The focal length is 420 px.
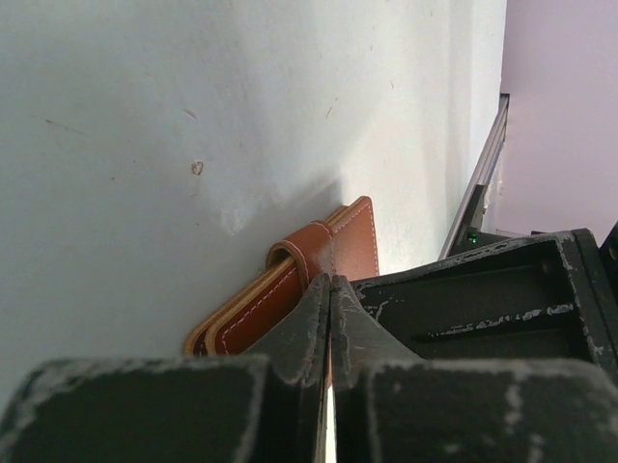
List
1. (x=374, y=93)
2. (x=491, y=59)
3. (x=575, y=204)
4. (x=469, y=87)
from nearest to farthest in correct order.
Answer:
(x=374, y=93), (x=469, y=87), (x=491, y=59), (x=575, y=204)

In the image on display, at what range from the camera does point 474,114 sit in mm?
437

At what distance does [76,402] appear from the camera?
3.2 cm

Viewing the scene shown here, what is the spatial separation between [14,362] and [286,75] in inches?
4.29

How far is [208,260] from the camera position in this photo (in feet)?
0.407

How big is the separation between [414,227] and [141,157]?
24.1 cm

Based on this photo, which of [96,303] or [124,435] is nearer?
[124,435]

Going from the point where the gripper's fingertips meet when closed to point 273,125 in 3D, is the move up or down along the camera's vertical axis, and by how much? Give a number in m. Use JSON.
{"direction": "up", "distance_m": 0.054}

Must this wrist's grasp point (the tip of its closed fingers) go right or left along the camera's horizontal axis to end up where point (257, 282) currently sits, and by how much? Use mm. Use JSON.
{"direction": "left", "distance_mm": 24}

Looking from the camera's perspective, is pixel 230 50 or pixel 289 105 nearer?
pixel 230 50

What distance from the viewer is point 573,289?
0.367 feet

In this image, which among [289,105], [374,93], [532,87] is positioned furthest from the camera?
[532,87]

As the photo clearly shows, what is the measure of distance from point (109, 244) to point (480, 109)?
18.07 inches

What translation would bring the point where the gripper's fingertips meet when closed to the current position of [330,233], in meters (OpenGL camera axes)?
(0.001, 0.017, -0.011)

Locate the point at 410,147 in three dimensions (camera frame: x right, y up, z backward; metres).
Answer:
(0.067, 0.055, -0.267)

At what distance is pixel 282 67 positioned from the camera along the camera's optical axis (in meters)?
0.138

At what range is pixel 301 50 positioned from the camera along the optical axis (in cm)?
14.6

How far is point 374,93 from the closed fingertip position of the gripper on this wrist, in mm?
107

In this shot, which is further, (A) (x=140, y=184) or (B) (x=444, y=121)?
(B) (x=444, y=121)

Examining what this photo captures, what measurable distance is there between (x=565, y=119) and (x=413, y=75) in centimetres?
49.3

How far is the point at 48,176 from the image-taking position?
0.083 m

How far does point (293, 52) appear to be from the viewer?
142 mm

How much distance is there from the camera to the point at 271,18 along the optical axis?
12.9 cm

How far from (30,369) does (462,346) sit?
114mm

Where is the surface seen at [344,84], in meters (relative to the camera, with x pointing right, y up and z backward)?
(0.015, 0.063, -0.176)

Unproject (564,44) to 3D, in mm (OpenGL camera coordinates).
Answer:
(351, 257, -545)

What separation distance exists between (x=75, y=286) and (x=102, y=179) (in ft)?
0.077
